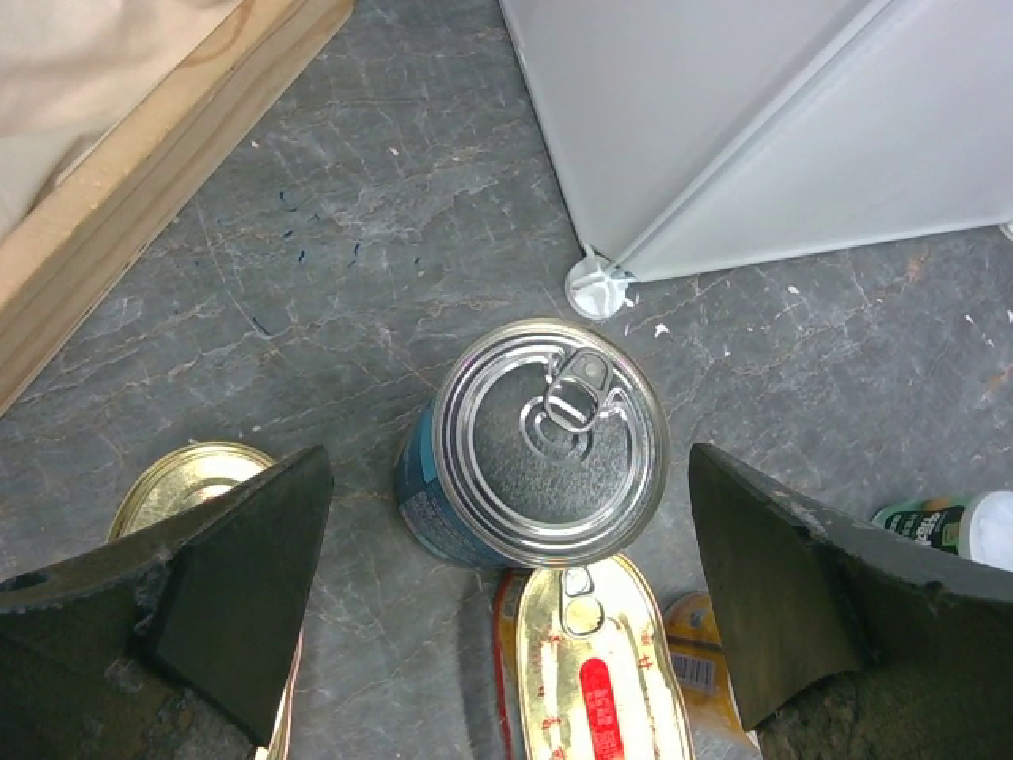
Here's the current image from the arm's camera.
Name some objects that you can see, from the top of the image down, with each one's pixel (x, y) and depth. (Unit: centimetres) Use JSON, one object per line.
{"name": "beige cloth", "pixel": [72, 70], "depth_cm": 25.7}
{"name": "wooden beam", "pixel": [72, 249], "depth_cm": 23.8}
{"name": "blue tin can", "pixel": [545, 444], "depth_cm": 21.1}
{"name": "gold tin can", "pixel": [187, 477], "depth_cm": 23.1}
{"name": "green container", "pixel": [978, 528], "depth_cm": 31.1}
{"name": "gold tin can", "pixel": [692, 634], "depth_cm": 28.6}
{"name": "gold tin can", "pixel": [597, 680], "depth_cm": 26.0}

